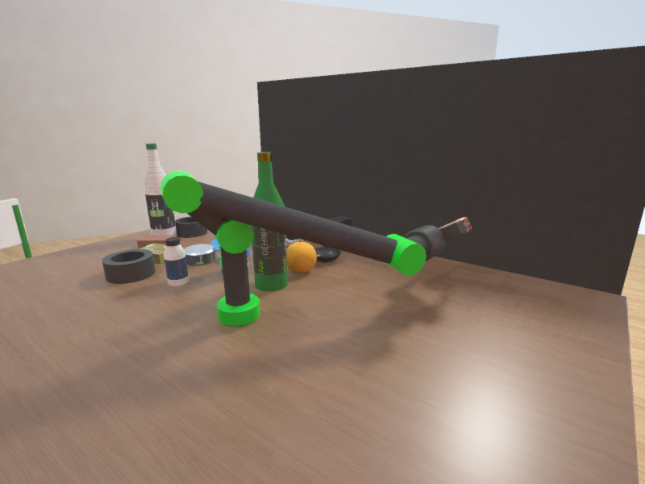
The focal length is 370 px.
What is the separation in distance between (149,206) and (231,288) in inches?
24.85

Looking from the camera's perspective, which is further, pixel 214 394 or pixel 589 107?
pixel 589 107

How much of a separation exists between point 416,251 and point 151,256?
0.648 meters

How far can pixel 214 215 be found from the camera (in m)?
0.628

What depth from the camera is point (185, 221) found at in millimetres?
1282

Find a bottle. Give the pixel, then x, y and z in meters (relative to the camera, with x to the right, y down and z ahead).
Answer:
[175, 262], at (-0.337, 0.047, 0.848)

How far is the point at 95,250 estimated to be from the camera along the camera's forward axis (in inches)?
43.60

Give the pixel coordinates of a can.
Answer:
(200, 254)

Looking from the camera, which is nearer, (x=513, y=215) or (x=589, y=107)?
(x=589, y=107)

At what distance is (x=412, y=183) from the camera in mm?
1293

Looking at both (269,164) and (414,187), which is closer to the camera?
(269,164)

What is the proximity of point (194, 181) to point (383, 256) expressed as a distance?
0.344 m

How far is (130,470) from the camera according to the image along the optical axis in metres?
0.407

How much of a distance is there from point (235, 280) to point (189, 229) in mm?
614

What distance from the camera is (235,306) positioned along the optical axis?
693 millimetres

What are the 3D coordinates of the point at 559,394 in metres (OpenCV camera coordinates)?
(0.330, 0.211, 0.516)

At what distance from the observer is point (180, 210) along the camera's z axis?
1.940 ft

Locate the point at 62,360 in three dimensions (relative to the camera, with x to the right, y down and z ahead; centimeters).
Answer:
(-41.9, 19.1, 59.8)

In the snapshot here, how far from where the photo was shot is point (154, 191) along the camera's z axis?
1134 millimetres
